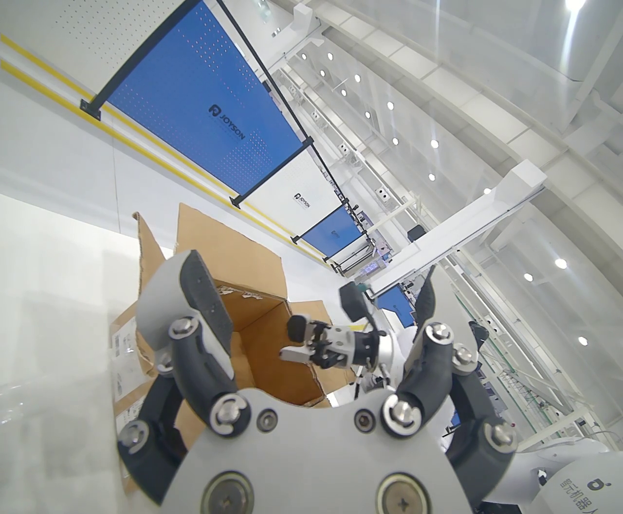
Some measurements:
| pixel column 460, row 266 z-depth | 740 cm |
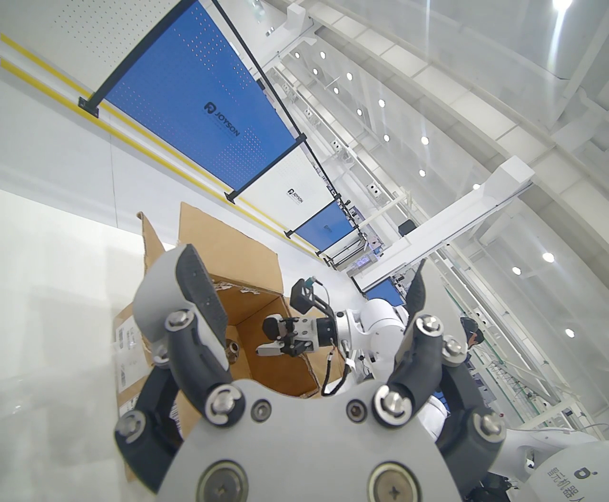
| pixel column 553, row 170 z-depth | 497 cm |
